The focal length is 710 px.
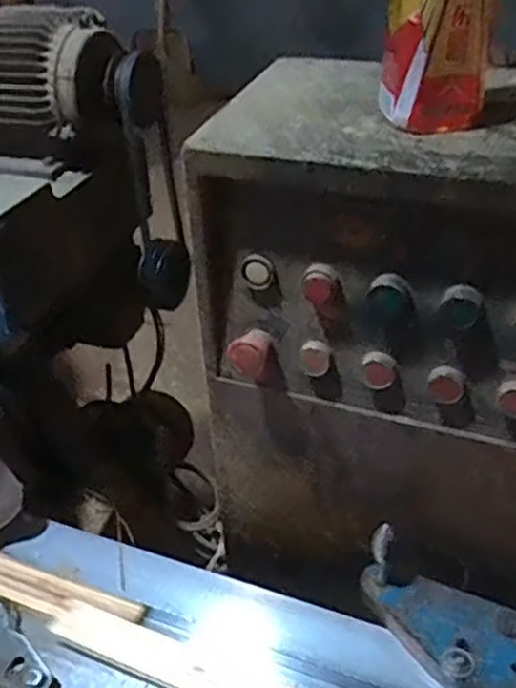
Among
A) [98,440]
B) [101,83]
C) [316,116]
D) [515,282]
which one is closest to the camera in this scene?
[515,282]

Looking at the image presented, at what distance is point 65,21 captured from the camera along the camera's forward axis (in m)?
0.841

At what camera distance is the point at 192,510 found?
1.274m

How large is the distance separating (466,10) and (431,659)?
51.9 centimetres

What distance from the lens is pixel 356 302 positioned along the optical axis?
58.4 cm

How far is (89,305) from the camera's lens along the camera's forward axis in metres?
1.075

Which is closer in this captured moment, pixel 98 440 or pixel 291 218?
pixel 291 218

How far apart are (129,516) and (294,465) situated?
53.0cm

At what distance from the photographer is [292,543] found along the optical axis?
31.18 inches

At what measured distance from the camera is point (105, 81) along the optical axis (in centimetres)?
83.7

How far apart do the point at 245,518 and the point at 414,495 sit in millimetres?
209

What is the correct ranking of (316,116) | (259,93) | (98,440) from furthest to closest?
(98,440), (259,93), (316,116)

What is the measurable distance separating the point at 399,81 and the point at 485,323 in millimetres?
189

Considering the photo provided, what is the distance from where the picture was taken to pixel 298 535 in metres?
0.779

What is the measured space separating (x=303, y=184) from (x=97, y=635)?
46.8cm

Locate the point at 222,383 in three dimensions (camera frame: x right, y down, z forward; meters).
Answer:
(-0.035, 0.038, 0.684)

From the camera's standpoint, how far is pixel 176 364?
4.737 feet

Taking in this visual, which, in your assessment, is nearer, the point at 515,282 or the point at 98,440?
the point at 515,282

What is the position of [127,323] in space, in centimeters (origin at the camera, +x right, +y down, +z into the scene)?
(-20.4, -3.0, 110.0)

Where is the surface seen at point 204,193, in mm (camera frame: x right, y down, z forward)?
(-43, -120, 574)

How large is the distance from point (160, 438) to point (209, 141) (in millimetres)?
847

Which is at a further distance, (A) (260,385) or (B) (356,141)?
(A) (260,385)

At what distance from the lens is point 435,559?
706 mm
